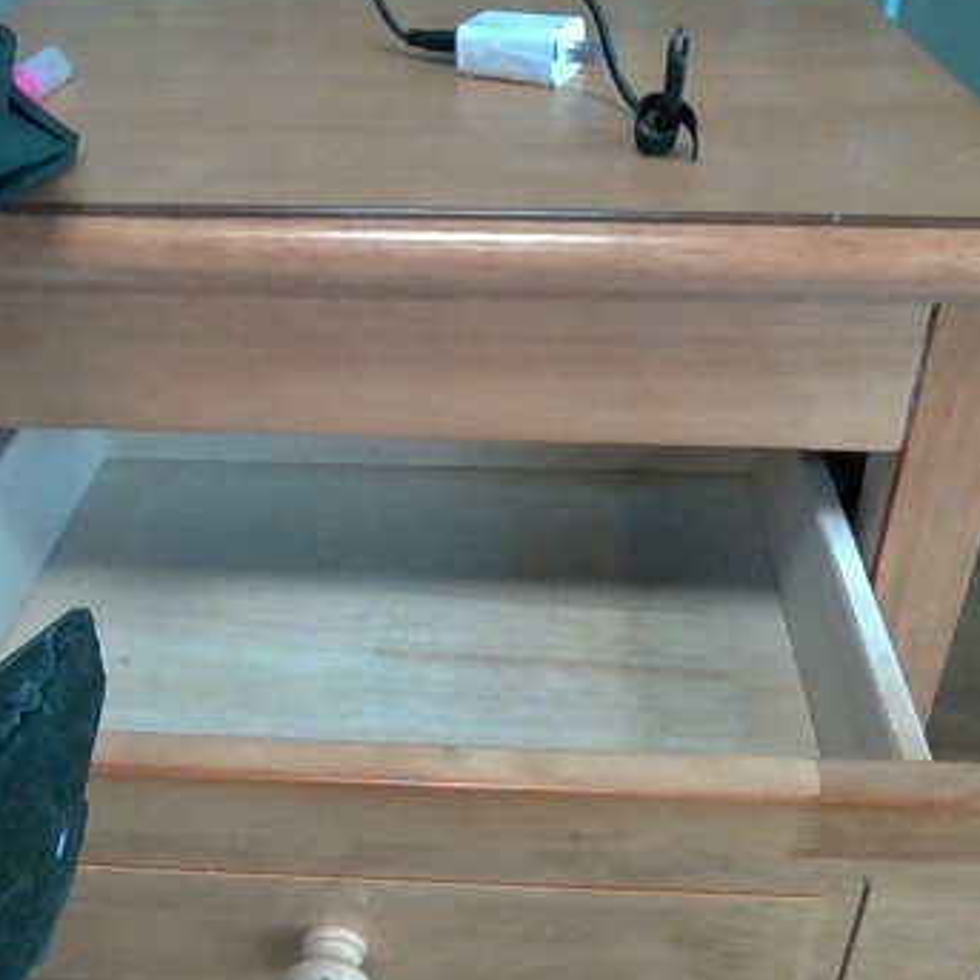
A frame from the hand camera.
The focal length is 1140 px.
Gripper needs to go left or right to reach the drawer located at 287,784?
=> left
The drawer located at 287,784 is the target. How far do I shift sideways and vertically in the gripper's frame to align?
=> left by 52 mm, then down by 164 mm
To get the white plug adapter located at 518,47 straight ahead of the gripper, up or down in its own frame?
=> down
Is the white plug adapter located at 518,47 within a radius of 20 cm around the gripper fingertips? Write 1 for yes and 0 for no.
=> 0
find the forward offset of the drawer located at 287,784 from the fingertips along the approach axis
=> 124 mm
